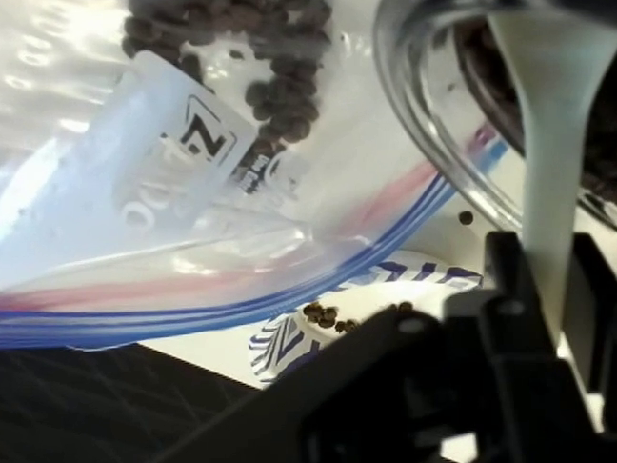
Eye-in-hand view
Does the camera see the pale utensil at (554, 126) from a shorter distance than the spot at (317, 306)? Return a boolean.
true
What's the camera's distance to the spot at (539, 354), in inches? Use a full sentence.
Looking through the camera, the spot at (539, 354) is about 4.0 in away.
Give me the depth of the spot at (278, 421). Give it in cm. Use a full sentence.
Measured from the camera, the spot at (278, 421) is 9.8 cm away.
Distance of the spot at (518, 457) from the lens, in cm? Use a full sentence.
In camera coordinates, the spot at (518, 457) has a depth of 8.0 cm.
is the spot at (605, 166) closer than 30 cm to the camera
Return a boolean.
true
